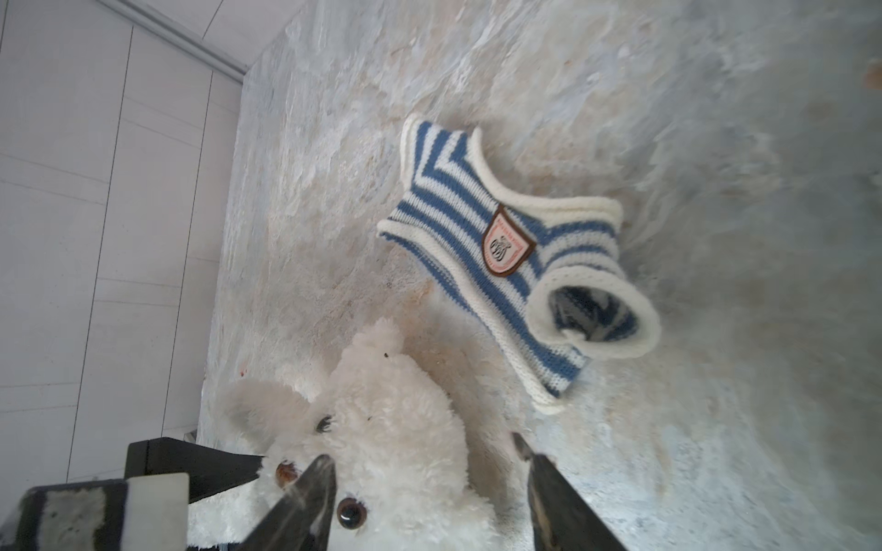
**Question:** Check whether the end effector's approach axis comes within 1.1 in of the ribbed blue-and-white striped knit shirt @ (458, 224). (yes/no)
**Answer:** no

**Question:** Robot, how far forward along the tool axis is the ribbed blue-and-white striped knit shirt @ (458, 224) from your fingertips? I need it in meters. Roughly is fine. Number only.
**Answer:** 0.15

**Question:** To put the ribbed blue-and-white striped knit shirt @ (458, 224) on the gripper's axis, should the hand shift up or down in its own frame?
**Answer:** up

